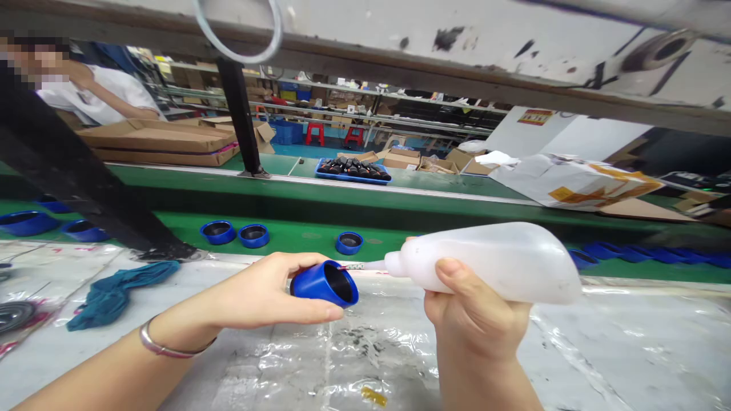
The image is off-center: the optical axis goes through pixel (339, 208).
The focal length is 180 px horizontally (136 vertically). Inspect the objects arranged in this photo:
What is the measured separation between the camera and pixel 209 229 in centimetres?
40.3

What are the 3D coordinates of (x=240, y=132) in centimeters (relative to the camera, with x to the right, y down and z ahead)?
(-29.0, -29.5, 52.6)

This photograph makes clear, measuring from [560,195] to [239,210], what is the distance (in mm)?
1264

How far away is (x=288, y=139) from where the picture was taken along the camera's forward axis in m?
3.350

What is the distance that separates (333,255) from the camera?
416mm

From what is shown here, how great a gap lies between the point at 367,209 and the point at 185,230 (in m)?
0.518

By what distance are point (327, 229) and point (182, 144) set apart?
666 mm

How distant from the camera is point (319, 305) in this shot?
143 millimetres

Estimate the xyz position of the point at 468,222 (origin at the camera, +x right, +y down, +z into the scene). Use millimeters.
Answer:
(525, 78, 728)

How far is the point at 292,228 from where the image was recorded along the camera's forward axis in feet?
1.541

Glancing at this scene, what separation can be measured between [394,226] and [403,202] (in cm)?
12.5

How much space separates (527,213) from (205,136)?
1.454 m

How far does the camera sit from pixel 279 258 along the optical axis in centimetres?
17.8

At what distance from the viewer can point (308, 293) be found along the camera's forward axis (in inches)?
6.46

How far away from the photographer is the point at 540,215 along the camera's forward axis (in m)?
0.758

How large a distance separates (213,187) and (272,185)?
0.182 meters

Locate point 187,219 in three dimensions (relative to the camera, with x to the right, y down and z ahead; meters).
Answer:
(-0.396, 0.039, 0.471)

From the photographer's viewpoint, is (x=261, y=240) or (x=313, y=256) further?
(x=261, y=240)

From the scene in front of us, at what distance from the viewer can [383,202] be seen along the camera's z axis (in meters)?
0.675
